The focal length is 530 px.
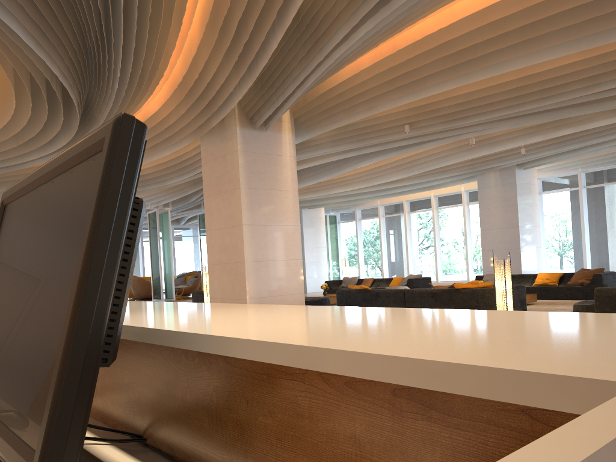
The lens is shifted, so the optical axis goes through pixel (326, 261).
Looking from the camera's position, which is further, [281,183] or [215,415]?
[281,183]

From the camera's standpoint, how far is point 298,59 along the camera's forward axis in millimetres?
6604

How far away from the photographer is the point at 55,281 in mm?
569

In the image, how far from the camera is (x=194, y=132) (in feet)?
31.5

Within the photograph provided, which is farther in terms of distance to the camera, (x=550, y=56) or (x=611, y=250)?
(x=611, y=250)

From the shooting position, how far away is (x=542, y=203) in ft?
56.7

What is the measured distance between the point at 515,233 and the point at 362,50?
10.0 meters

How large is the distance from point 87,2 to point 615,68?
6948 millimetres

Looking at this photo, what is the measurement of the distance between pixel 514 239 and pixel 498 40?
9.42 meters

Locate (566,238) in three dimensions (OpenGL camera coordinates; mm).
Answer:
(7543, 732, -16774)

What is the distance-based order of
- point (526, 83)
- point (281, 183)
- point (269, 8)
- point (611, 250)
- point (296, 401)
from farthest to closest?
point (611, 250)
point (281, 183)
point (526, 83)
point (269, 8)
point (296, 401)

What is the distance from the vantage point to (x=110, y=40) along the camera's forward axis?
250 inches

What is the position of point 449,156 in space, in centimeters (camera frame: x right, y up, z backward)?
(309, 266, -1343)

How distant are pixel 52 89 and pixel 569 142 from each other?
10.8m

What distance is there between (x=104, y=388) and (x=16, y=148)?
11129mm

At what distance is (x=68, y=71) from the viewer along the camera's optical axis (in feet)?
21.7

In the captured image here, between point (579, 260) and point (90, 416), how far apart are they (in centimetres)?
1753

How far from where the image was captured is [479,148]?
12586mm

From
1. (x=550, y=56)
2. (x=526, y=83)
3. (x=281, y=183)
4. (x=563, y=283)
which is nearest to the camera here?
(x=550, y=56)

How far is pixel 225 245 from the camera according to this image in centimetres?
939

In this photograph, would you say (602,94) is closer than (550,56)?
No

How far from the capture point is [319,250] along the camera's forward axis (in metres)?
22.8

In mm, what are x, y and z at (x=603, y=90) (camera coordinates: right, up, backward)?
(4372, 2701, -8414)
